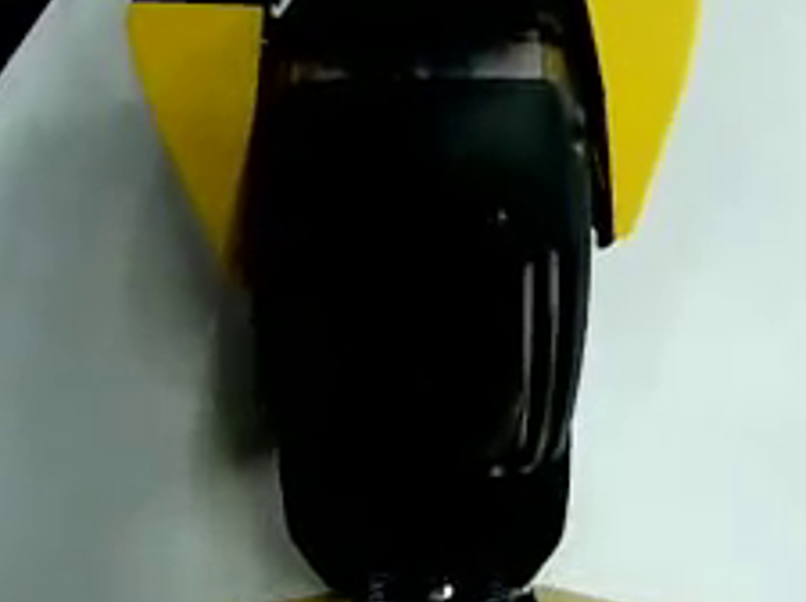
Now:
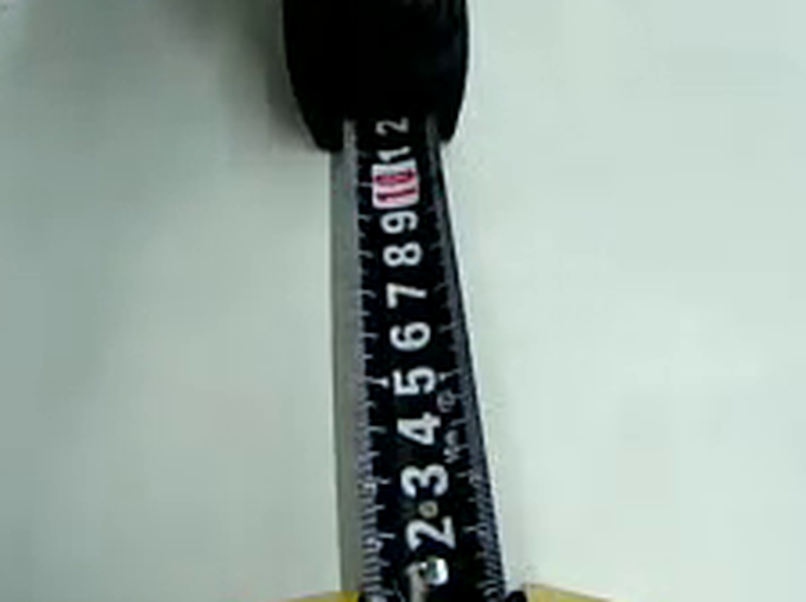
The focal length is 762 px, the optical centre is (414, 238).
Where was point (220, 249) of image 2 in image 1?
out of view
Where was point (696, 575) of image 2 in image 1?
out of view
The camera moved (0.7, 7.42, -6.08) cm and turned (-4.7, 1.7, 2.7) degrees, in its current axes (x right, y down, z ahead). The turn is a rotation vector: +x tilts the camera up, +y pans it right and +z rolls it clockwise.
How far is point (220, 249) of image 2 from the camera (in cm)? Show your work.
In image 1: out of view, so can't triangulate
Depth ≈ 17.5 cm
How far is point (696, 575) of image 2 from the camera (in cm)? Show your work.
In image 1: out of view, so can't triangulate
Depth ≈ 12.5 cm
